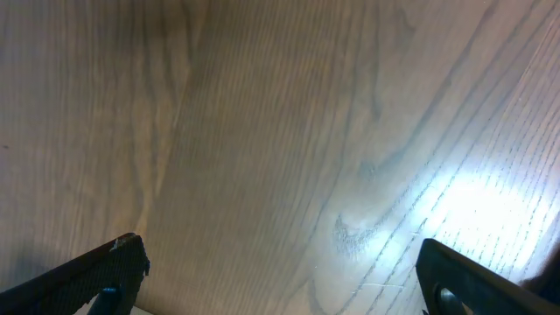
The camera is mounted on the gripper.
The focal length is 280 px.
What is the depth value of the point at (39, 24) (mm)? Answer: 272 millimetres
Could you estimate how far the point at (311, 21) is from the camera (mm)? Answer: 245 millimetres
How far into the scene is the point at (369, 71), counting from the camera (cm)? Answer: 24.9 centimetres
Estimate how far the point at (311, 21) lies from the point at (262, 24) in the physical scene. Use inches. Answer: 1.7 inches
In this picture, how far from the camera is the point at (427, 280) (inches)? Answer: 3.5 inches
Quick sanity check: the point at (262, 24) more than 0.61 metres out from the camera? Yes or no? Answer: No
